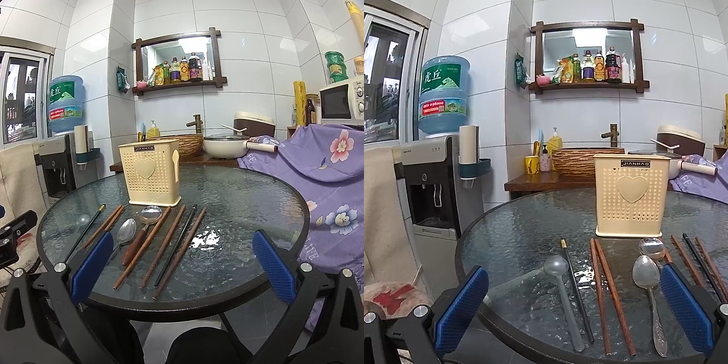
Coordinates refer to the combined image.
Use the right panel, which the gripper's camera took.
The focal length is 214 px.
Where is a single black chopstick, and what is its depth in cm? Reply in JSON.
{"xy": [577, 290], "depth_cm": 26.2}
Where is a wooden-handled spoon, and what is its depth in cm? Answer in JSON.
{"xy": [651, 248], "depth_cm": 32.4}
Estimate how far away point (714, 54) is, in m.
1.041
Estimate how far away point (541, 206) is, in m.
0.621
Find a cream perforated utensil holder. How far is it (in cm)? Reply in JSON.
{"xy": [631, 196], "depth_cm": 38.3}
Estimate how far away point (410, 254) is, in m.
0.864
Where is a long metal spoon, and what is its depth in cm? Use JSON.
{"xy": [650, 300], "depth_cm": 23.2}
